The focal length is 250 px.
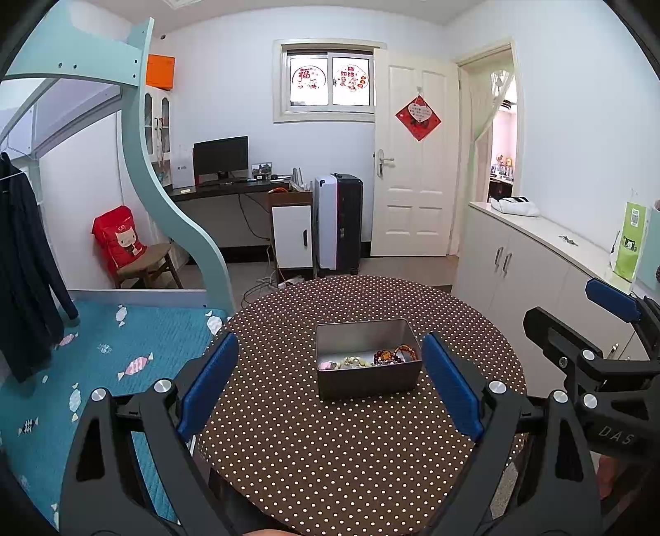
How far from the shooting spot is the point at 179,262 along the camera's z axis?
2.217 metres

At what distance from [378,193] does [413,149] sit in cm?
51.5

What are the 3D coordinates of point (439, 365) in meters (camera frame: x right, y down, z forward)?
(0.047, 0.043, 0.096)

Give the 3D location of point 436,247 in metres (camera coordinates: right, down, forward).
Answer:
(1.055, -0.185, 2.387)

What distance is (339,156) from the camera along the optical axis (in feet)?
6.837

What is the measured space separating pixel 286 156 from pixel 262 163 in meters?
0.214

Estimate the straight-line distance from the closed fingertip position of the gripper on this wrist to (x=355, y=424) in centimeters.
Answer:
23.2

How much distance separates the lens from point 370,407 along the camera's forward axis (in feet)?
0.999

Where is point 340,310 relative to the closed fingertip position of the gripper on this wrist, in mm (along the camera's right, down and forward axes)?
(21, 57, 386)

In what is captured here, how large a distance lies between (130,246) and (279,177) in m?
1.281

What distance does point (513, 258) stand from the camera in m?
0.939

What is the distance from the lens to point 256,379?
34.7cm

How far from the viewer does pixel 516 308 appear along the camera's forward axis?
3.016 feet

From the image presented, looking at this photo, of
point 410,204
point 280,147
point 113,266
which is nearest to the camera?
point 113,266

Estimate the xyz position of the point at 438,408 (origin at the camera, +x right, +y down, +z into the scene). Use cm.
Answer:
(15.1, 20.1, 29.2)

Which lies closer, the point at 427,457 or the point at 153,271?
the point at 427,457

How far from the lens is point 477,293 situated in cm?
124.2

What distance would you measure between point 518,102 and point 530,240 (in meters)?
1.110

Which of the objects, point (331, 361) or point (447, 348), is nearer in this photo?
point (447, 348)

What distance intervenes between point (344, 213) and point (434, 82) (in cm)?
151.0

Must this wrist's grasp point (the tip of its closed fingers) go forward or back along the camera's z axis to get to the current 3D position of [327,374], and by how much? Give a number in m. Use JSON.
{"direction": "forward", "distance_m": 0.162}

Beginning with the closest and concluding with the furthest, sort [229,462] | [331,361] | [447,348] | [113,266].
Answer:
[447,348]
[229,462]
[331,361]
[113,266]

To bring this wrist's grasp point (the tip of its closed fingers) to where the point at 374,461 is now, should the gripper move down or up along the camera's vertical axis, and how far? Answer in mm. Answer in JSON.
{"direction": "down", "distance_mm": 196}

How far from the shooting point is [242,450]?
0.238m

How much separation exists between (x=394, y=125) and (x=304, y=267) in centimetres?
142.0

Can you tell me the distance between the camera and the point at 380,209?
7.278 ft

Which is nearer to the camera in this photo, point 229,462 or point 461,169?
point 229,462
